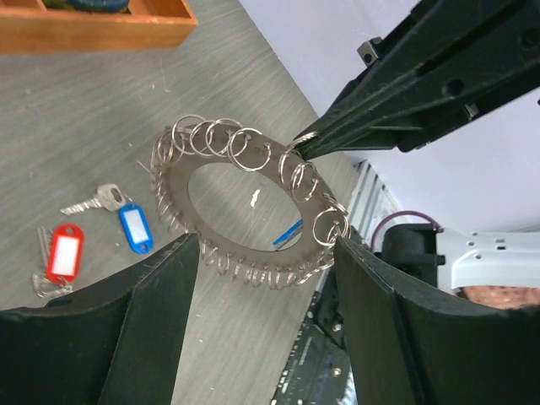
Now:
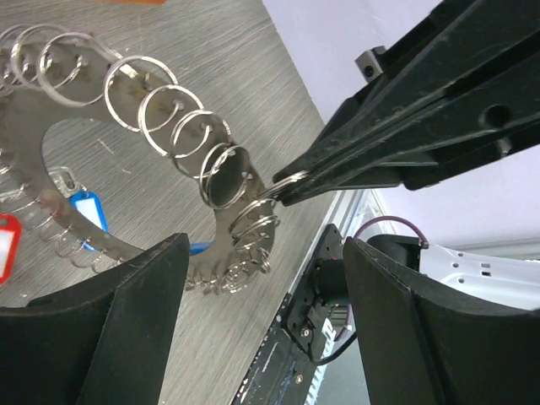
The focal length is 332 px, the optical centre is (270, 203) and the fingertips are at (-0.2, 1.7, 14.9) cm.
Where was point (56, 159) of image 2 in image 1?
[105, 179]
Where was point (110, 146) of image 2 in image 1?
[146, 166]
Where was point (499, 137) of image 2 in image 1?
[462, 103]
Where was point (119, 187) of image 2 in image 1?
[158, 199]
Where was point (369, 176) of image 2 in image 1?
[368, 141]
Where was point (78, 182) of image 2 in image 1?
[125, 195]
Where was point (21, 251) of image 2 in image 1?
[85, 254]
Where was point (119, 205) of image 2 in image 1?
[159, 214]
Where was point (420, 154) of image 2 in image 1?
[403, 119]
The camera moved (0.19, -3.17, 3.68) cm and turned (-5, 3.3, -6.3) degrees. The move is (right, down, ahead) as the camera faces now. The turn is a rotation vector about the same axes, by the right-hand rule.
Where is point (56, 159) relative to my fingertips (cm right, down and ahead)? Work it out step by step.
Same point in image 1: (105, 179)
Lens distortion: small
Without the rotation = (105, 179) rotated by (5, -3.3, 6.3) degrees = (84, 129)
Parallax in y = 129 − 159 = -30 px
Pixels from centre = 129 − 203 = -74 px
Depth = (focal length × move down − pixels from centre × move ahead) / parallax = (332 × (-3.17) − (-74) × 3.68) / (-30) = (-1052.44 − (-272.32)) / (-30) = -780.12 / (-30) = 26.0 cm
Right of the camera ≈ -17.0 cm
Down from the camera ≈ -3.6 cm
From the fingertips = (right, down, depth) − fingertips = (-17.0, -3.6, 26.0) − (-0.2, 1.7, 14.9) = (-16.8, -5.3, 11.1) cm
Would closing now pinch that exact spot? no
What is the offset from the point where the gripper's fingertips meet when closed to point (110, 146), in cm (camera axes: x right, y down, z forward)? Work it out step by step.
Same point in image 1: (146, 166)
Lens distortion: small
Without the rotation = (146, 166) rotated by (5, -3.3, 6.3) degrees = (128, 120)
Parallax in y = 120 − 146 = -26 px
Pixels from centre = 120 − 203 = -83 px
Depth = (focal length × move down − pixels from centre × move ahead) / parallax = (332 × (-3.17) − (-83) × 3.68) / (-26) = (-1052.44 − (-305.44)) / (-26) = -747 / (-26) = 28.7 cm
Right of the camera ≈ -14.0 cm
Down from the camera ≈ -5.0 cm
From the fingertips = (right, down, depth) − fingertips = (-14.0, -5.0, 28.7) − (-0.2, 1.7, 14.9) = (-13.8, -6.7, 13.8) cm
Would closing now pinch that exact spot? no
